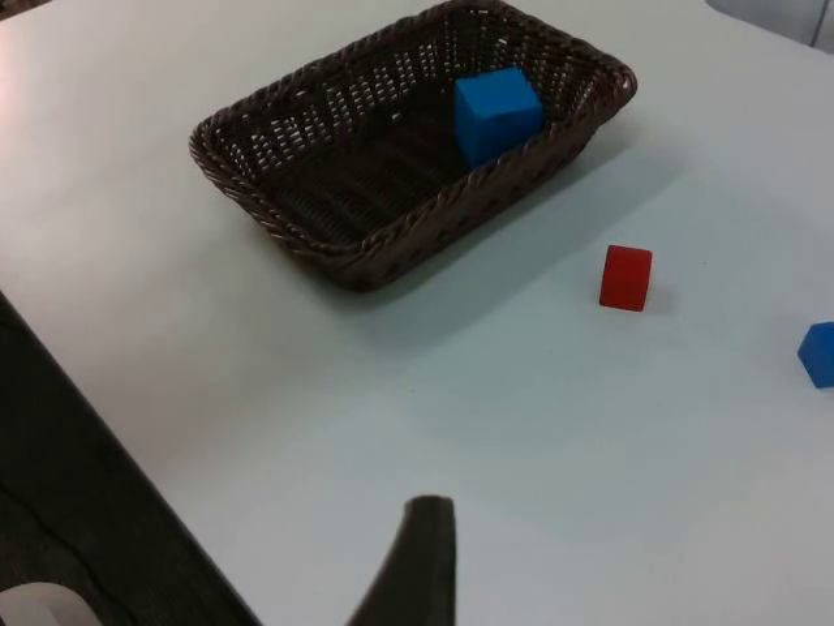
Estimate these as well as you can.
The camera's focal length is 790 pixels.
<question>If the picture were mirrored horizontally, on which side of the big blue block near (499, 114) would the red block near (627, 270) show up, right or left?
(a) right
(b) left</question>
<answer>(b) left</answer>
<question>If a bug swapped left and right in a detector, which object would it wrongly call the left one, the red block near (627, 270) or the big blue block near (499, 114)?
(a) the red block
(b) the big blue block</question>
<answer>(a) the red block</answer>
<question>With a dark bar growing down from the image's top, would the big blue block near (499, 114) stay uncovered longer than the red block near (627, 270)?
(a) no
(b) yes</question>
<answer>(a) no</answer>
